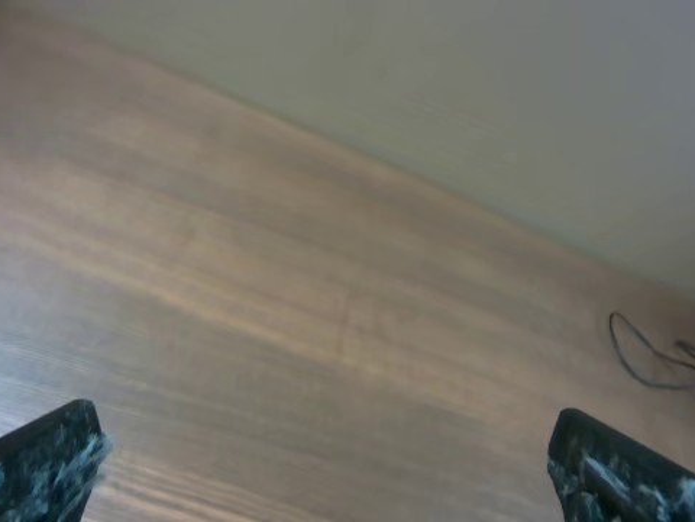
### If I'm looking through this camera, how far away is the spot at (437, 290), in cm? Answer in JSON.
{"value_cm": 53.8}

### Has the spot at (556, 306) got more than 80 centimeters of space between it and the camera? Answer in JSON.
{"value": false}

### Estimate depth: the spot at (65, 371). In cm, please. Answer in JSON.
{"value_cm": 30.4}

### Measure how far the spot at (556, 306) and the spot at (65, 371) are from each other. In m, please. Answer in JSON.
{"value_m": 0.559}

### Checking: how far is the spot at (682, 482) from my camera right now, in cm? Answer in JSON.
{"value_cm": 6.5}

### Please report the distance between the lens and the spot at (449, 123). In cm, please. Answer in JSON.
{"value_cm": 66.5}

